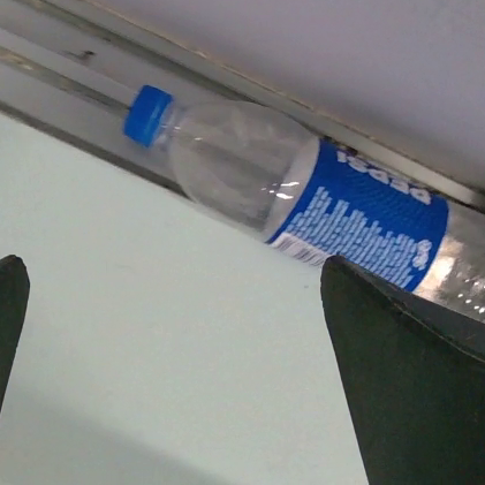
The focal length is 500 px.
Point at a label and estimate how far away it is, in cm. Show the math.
Location: (365, 217)
Edge pixels: (302, 195), (433, 258)
Size in the image = √((433 − 302)² + (258 − 195)²) = 145 px
Physical size ≈ 7.5 cm
Depth = focal length × physical size / size in the image = 500 × 7.5 / 145 = 25.9 cm
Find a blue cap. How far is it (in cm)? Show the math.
Location: (141, 127)
Edge pixels: (135, 141), (158, 89)
Size in the image = √((158 − 135)² + (141 − 89)²) = 57 px
Physical size ≈ 3.0 cm
Depth = focal length × physical size / size in the image = 500 × 3.0 / 57 = 26.3 cm
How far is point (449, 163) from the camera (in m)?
0.295
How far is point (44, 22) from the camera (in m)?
0.306
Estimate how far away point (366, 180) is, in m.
0.247
